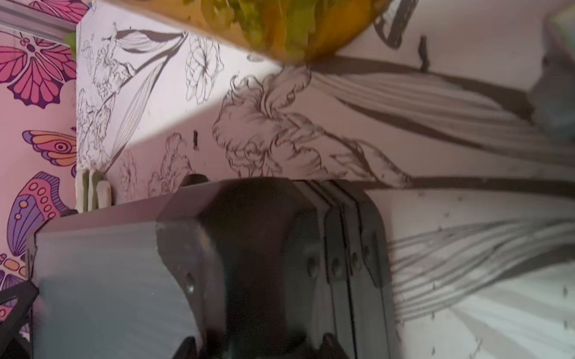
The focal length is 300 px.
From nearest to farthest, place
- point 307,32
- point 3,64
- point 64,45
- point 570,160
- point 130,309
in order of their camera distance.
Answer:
point 570,160
point 130,309
point 307,32
point 3,64
point 64,45

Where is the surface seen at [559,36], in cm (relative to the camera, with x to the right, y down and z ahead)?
(6.1, -3.0, 7.5)

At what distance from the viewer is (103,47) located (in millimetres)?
413

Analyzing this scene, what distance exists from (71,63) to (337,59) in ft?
2.060

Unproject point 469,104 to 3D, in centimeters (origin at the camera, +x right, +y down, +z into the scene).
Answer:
(7.9, -3.1, 14.1)

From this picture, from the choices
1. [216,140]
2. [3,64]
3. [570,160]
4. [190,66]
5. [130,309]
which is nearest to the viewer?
[570,160]

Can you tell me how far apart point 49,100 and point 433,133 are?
0.666 meters

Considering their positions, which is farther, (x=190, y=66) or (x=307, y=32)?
(x=190, y=66)

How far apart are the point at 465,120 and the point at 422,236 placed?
0.172ft

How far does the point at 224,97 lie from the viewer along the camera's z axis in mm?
243

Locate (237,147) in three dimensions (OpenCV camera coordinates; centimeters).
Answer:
(-4.1, -2.3, 23.2)

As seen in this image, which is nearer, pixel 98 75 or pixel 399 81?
pixel 399 81

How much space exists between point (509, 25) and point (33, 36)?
71.4 cm

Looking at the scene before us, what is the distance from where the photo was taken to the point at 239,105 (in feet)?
0.759

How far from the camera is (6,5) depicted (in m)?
0.468

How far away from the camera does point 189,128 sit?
273 mm

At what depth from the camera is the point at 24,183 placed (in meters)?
0.496

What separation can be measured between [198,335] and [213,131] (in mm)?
183

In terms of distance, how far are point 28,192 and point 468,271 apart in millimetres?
661

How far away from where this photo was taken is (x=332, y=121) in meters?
0.183

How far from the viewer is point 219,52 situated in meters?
0.249

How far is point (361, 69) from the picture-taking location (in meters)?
0.173
